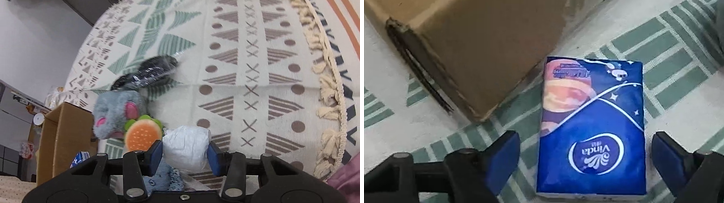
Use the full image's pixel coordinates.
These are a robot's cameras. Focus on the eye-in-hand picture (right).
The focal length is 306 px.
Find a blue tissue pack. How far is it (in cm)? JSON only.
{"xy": [592, 128], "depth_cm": 13.4}
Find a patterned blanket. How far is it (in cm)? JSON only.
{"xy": [676, 33], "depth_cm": 19.3}
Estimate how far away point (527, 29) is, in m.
0.123
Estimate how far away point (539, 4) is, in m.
0.120
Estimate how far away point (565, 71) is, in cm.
14.6
